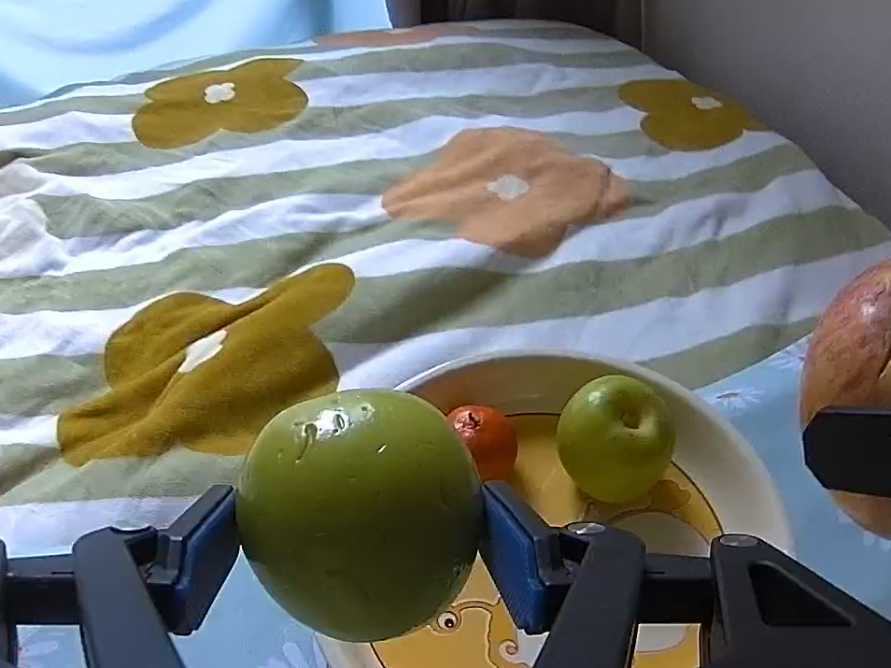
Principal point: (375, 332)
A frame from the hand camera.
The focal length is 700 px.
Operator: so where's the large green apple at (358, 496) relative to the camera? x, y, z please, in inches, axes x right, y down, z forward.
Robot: (0.0, 1.1, 4.9)
